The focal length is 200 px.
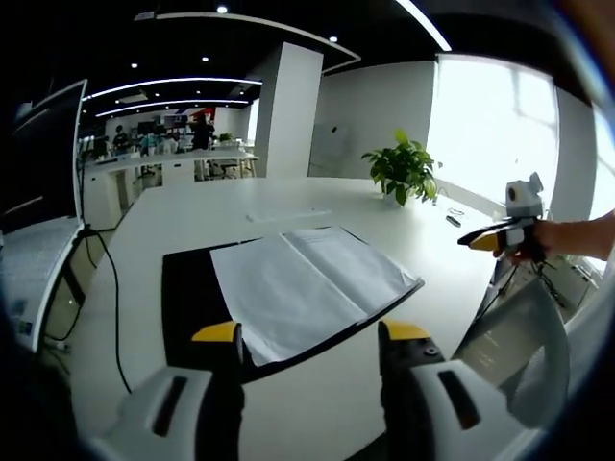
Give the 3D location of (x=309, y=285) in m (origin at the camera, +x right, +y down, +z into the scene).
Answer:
(0.000, 0.097, 0.347)

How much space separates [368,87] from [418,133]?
1.27 m

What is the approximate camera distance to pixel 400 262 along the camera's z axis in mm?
466

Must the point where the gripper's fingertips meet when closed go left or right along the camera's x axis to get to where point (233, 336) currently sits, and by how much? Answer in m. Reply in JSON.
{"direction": "left", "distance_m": 0.039}

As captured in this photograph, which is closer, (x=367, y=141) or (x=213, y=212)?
(x=213, y=212)

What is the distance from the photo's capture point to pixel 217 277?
34.0 centimetres

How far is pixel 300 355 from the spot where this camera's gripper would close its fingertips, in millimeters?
152

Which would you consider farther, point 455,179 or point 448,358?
point 455,179

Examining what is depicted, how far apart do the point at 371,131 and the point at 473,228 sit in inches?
98.32

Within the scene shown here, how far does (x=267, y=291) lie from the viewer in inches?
12.79

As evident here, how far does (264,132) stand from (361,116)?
160.3 cm

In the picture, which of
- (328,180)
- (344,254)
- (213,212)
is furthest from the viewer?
(328,180)

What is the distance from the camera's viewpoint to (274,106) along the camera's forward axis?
96.43 inches

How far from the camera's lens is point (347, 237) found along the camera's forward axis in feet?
1.78

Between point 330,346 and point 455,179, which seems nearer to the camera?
point 330,346

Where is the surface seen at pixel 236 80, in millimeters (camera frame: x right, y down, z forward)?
(-1844, -3795, 3814)

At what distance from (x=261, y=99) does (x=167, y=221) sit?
10.023 feet

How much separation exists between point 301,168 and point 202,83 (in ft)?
15.00

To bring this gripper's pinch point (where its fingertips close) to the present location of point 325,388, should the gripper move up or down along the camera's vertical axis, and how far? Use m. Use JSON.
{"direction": "down", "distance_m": 0.129}

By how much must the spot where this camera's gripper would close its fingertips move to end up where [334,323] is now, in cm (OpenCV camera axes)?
(3.3, 7.9, 16.1)

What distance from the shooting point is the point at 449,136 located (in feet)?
6.13

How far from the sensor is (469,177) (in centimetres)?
177.0

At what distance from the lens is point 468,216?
111.4cm

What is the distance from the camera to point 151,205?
1.996 feet

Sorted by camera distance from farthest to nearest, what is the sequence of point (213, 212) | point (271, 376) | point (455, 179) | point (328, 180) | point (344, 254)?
1. point (455, 179)
2. point (328, 180)
3. point (213, 212)
4. point (344, 254)
5. point (271, 376)

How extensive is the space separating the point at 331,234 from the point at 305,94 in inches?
115.31

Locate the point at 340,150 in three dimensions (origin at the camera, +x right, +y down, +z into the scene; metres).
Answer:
(0.523, -1.373, 3.245)
